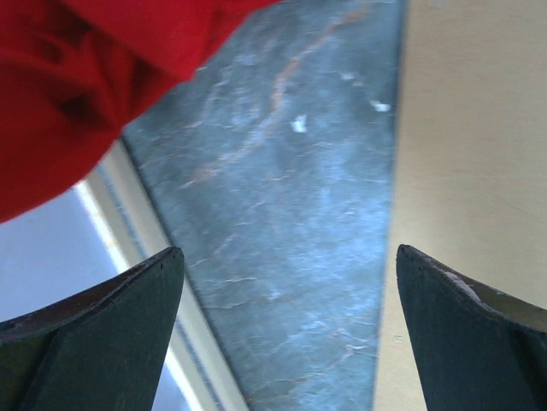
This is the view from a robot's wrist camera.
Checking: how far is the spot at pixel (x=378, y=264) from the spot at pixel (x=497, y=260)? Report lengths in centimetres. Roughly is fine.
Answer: Roughly 7 centimetres in a straight line.
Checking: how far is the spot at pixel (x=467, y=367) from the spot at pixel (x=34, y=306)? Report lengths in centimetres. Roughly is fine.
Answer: Roughly 33 centimetres in a straight line.
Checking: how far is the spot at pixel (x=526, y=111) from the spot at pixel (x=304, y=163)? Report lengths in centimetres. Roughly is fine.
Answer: Roughly 12 centimetres in a straight line.
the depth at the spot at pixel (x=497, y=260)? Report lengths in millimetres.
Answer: Maybe 201 millimetres.
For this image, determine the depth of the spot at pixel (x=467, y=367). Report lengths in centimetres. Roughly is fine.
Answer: I'd estimate 9 centimetres.
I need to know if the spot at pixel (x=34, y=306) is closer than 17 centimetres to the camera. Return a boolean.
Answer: False
